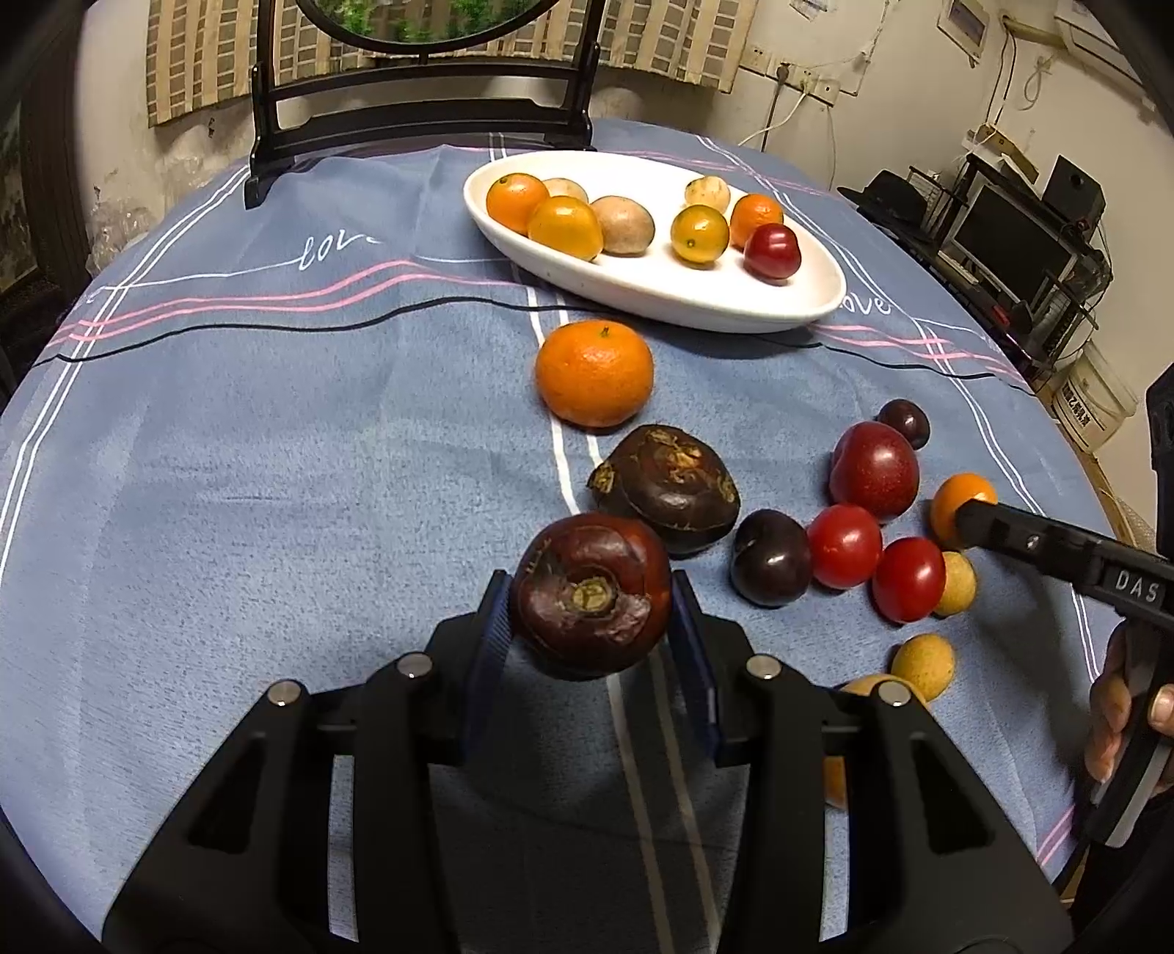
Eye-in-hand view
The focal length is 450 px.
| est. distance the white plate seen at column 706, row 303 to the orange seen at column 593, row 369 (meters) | 0.066 |
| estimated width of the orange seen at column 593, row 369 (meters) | 0.043 |
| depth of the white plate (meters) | 0.178 |
